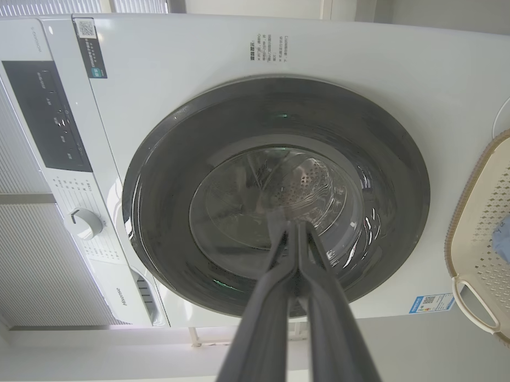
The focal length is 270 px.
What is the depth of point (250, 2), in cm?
101.0
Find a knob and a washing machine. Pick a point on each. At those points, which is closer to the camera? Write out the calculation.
Knob: at (82, 221), depth ≈ 41.2 cm
Washing machine: at (211, 120), depth ≈ 31.5 cm
Comparison: 31.5 < 41.2
Closer to the camera: washing machine
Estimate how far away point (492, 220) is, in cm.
46.0
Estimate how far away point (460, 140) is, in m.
0.403
